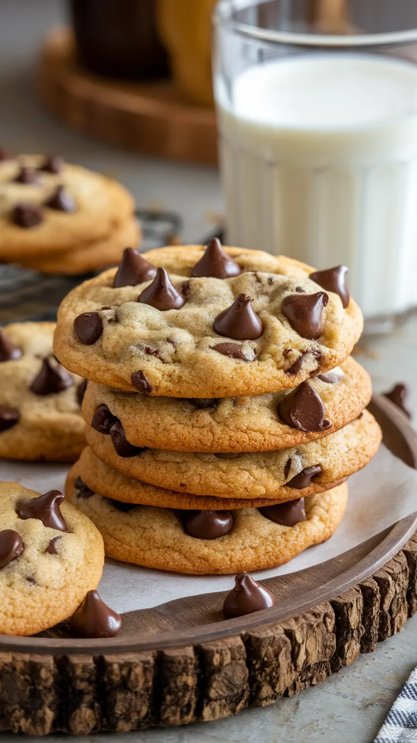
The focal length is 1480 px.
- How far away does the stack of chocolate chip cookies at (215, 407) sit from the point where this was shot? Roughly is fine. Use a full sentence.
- The distance between the lens and the stack of chocolate chip cookies at (215, 407) is 41 cm.
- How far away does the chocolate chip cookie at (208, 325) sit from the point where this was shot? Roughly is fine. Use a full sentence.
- The distance between the lens and the chocolate chip cookie at (208, 325) is 41 cm.
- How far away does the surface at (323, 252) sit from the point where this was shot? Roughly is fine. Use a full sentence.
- The distance between the lens and the surface at (323, 252) is 58 cm.
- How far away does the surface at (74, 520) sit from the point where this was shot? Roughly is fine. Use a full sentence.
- The distance between the lens and the surface at (74, 520) is 41 cm.
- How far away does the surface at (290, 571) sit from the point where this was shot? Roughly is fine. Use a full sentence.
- The distance between the lens and the surface at (290, 571) is 42 cm.
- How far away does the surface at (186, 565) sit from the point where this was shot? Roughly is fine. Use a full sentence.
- The distance between the lens and the surface at (186, 565) is 42 cm.
